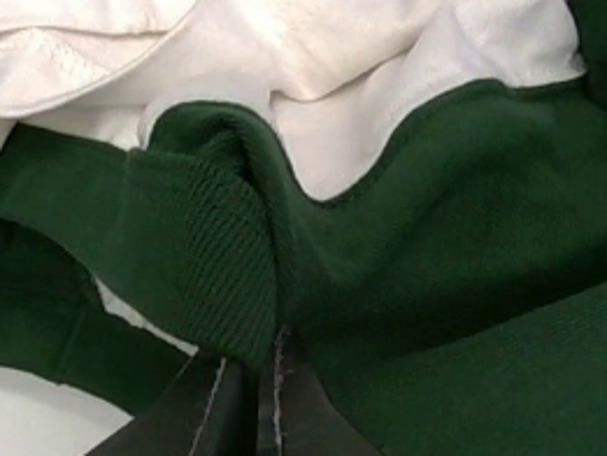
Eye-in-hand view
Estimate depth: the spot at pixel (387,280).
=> Maybe 20.0 cm.
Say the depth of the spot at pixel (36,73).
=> I'd estimate 21.1 cm.
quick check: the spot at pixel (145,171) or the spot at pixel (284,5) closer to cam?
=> The closer one is the spot at pixel (145,171).
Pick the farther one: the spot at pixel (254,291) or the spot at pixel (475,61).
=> The spot at pixel (475,61), I'd say.
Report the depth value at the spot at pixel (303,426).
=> I'd estimate 10.0 cm.
